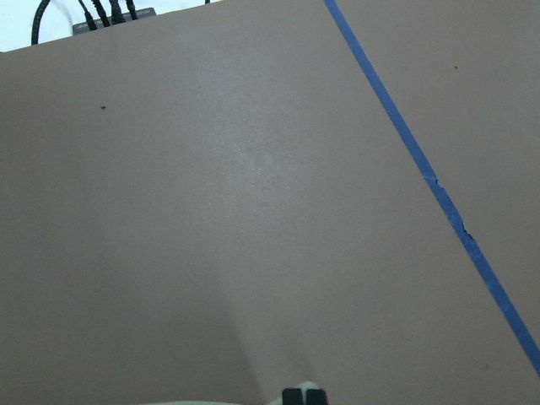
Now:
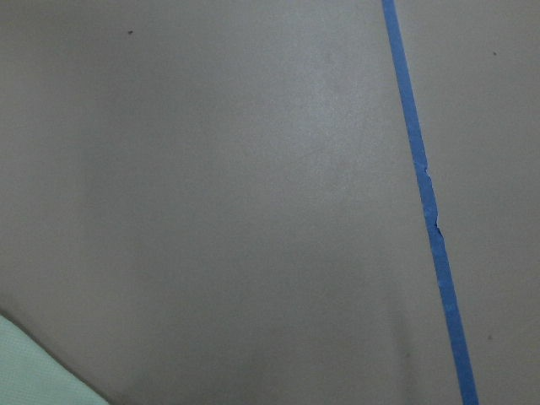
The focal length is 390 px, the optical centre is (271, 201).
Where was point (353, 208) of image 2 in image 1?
[384, 234]
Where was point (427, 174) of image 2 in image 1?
[439, 185]
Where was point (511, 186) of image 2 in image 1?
[514, 179]
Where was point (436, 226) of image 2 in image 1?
[466, 232]
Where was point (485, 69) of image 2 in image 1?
[453, 81]
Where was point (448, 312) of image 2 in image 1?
[506, 313]
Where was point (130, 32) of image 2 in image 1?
[103, 107]
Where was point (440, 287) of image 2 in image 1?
[490, 290]
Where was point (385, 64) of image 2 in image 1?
[366, 93]
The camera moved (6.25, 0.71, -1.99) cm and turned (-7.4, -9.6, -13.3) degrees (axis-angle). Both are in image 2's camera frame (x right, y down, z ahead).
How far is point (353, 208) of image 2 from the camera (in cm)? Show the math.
Match in image 1: (384, 234)
Lens distortion: small
Without the rotation = (384, 234) rotated by (7.4, 9.6, 13.3) degrees = (452, 219)
Shift in x = 452 − 353 = 99 px
Pixels from centre = 452 − 271 = 181 px
Depth = (focal length × move right − pixels from centre × move ahead) / shift = (390 × 6.25 − 181 × (-1.99)) / 99 = (2437.5 − (-360.19)) / 99 = 2797.69 / 99 = 28.3 cm
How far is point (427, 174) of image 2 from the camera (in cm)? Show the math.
Match in image 1: (439, 185)
Lens distortion: small
Without the rotation = (439, 185) rotated by (7.4, 9.6, 13.3) degrees = (530, 182)
Shift in x = 530 − 427 = 103 px
Pixels from centre = 530 − 271 = 259 px
Depth = (focal length × move right − pixels from centre × move ahead) / shift = (390 × 6.25 − 259 × (-1.99)) / 103 = (2437.5 − (-515.41)) / 103 = 2952.91 / 103 = 28.7 cm
